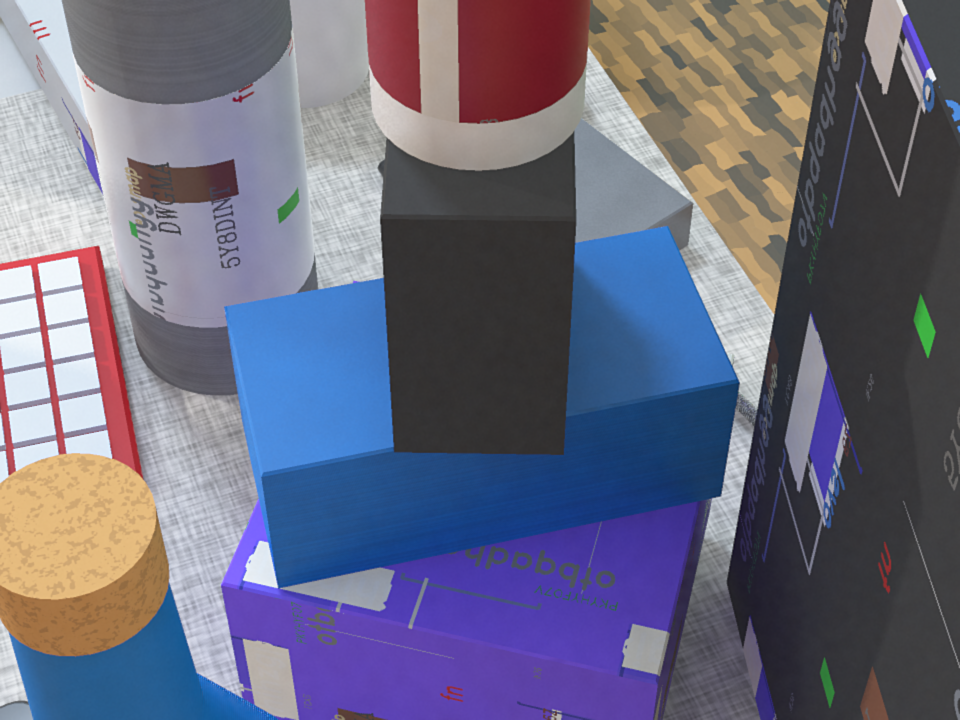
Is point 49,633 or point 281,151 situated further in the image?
point 281,151

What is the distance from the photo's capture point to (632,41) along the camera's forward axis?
2.324m

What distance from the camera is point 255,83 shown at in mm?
607

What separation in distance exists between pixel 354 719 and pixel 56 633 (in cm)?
28.7

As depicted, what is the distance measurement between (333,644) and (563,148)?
0.596 ft

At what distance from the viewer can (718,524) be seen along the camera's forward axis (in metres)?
0.670

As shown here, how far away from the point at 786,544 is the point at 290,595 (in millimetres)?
153

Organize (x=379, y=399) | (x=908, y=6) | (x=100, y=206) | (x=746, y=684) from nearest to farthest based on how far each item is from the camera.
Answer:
(x=908, y=6)
(x=379, y=399)
(x=746, y=684)
(x=100, y=206)

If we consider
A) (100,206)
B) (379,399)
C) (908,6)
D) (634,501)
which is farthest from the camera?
(100,206)

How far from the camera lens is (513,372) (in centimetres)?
46.8

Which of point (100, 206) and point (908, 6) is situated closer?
point (908, 6)

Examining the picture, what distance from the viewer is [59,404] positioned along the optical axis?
68.7 cm

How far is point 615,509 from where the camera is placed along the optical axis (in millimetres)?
545

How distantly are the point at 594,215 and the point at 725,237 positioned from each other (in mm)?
1369

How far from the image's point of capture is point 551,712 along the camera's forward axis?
1.765 ft

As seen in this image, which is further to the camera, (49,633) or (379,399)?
(379,399)

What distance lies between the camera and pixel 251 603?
537 millimetres

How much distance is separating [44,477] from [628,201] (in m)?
0.470

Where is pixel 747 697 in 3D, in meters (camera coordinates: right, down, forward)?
(0.092, 0.116, 0.621)

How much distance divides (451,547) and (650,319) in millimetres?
90

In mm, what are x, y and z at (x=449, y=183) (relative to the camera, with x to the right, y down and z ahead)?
(-7, -43, 434)

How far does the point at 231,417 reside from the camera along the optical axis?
0.704 m

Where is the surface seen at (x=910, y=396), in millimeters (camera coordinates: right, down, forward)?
(100, 9, 420)
